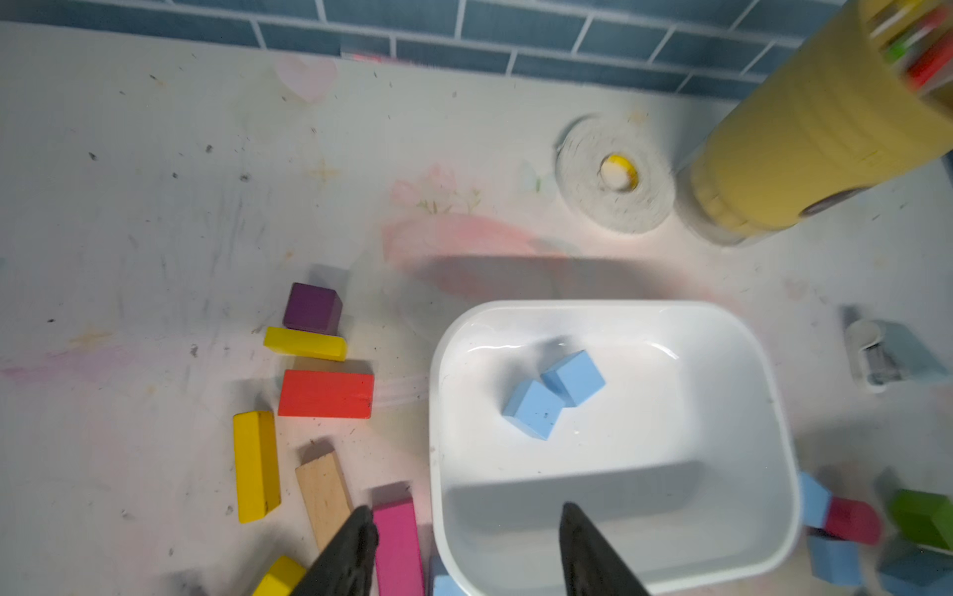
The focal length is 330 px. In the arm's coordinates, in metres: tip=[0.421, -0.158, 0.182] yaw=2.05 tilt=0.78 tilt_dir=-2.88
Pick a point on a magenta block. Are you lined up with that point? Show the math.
Magenta block: pixel (397, 543)
Spot straight below the gripper: (428, 465)
Gap right in the image ≈ -0.015 m
Gap up in the image ≈ -0.050 m
Image right, in the arm's axes = (cos(yaw), sin(yaw)) = (cos(2.05), sin(2.05)) = (-0.461, 0.887)
Image up, in the arm's axes = (-sin(yaw), cos(yaw)) = (-0.887, -0.461)
Move = gap right × image right + gap up × image up = -0.015 × (-0.461, 0.887) + (-0.050) × (-0.887, -0.461) = (0.051, 0.010) m
Target = tip + move = (0.421, -0.158) + (0.051, 0.010) = (0.472, -0.148) m
Distance to move = √(0.051² + 0.010²) = 0.052 m
Lined up (within 0.02 m)? 0.052 ≥ 0.02, so no
